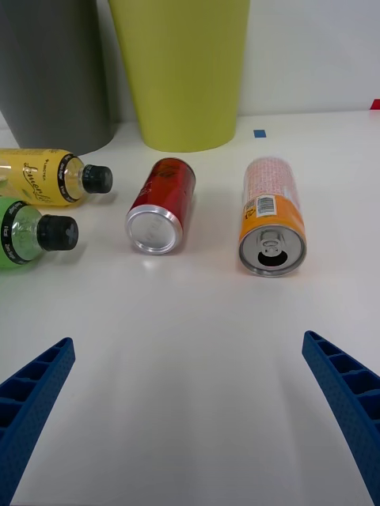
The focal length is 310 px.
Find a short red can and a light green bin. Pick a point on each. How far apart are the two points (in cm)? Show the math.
Short red can: at (164, 204), depth ≈ 26.3 cm
Light green bin: at (184, 67), depth ≈ 39.6 cm
Gap across the image ≈ 19.9 cm
Depth gap = 39.6 − 26.3 = 13.3 cm
Total distance = √(gap across the image² + depth gap²) = √(19.9² + 13.3²) = 23.9 cm
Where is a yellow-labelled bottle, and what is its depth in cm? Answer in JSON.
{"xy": [43, 175], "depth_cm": 32.8}
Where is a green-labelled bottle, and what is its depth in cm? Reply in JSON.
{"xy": [24, 233], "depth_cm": 25.7}
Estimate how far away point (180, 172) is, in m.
0.307
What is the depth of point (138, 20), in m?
0.368
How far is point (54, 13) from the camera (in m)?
0.378
